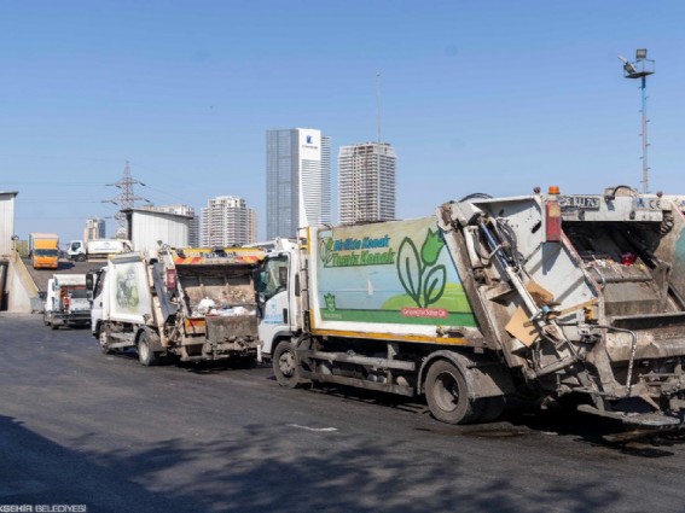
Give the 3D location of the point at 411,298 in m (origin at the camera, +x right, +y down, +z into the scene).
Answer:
(0.91, 0.56, 9.95)

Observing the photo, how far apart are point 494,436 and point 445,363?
1142mm

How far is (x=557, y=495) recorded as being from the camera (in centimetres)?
611

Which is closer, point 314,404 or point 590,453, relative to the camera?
point 590,453

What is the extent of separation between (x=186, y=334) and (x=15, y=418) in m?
5.72

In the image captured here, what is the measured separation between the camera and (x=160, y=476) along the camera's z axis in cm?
692

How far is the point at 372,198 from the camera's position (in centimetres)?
1881

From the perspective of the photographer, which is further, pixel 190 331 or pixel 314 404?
pixel 190 331

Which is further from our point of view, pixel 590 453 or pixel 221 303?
pixel 221 303

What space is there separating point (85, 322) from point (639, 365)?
2943cm

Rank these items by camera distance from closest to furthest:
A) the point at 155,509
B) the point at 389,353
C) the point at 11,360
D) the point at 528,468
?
the point at 155,509 → the point at 528,468 → the point at 389,353 → the point at 11,360

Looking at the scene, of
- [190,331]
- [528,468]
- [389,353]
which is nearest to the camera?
[528,468]

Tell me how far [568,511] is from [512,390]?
337cm

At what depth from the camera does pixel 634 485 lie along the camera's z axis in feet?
20.9

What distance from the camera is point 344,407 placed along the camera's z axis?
35.5ft

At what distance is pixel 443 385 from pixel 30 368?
10696mm

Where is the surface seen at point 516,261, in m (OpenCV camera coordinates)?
(1.98, 0.06, 8.57)

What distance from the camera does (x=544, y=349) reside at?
8180 mm

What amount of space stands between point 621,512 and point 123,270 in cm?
1445

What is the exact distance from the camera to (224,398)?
11.9 metres

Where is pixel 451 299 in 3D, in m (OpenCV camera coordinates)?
(1.33, 0.53, 9.23)

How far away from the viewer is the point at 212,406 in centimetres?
1110

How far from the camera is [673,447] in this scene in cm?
783
